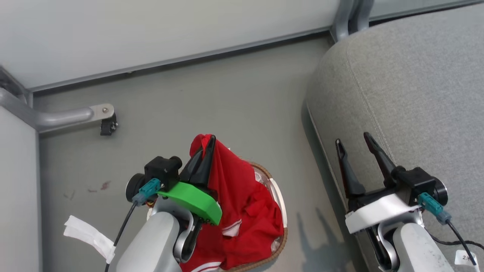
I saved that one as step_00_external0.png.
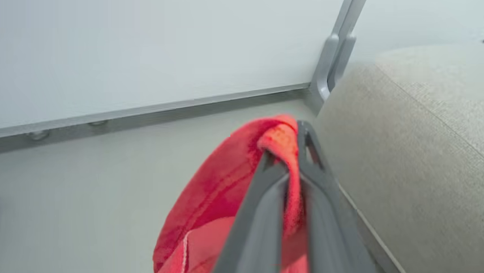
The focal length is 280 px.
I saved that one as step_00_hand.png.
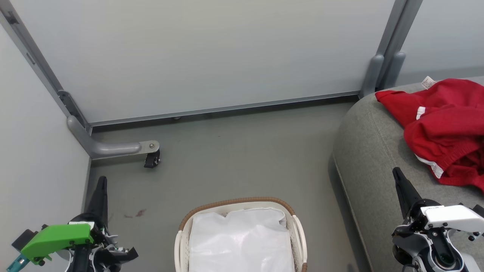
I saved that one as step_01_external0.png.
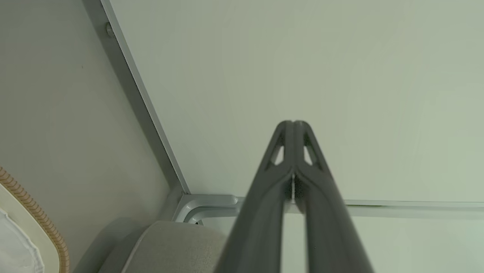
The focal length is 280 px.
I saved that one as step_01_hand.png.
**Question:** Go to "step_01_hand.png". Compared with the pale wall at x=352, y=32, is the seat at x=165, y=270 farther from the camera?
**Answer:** Yes

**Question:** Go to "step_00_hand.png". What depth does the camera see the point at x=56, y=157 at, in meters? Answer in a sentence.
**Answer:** The camera sees the point at x=56, y=157 at a depth of 0.594 m.

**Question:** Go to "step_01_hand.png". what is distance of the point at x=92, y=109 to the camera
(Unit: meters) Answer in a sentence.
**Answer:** The point at x=92, y=109 has a depth from the camera of 0.673 m.

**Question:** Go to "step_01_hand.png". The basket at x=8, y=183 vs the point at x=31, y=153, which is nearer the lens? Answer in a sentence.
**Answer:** In the depth comparison of the basket at x=8, y=183 and the point at x=31, y=153, the closer one is the basket at x=8, y=183.

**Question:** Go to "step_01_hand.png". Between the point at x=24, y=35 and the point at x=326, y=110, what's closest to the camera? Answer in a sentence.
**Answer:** From the camera's viewpoint, the closer of the point at x=24, y=35 and the point at x=326, y=110 is the point at x=24, y=35.

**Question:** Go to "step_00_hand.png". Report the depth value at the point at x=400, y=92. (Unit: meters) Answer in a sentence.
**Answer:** The point at x=400, y=92 has a depth from the camera of 0.382 m.

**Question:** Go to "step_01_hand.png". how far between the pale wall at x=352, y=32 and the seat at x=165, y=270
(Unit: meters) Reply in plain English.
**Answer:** Straight-line distance, the pale wall at x=352, y=32 to the seat at x=165, y=270: 0.622 m.

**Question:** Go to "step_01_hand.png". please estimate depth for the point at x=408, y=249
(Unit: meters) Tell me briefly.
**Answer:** The depth of the point at x=408, y=249 is 0.914 m.

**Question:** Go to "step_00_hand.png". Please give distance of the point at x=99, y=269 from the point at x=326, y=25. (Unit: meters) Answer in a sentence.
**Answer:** From the point at x=99, y=269 to the point at x=326, y=25 it is 0.677 m.

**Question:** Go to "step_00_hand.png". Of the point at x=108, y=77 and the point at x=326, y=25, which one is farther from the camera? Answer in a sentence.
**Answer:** Comparing the point at x=326, y=25 with the point at x=108, y=77, the object at greater depth is the point at x=326, y=25.

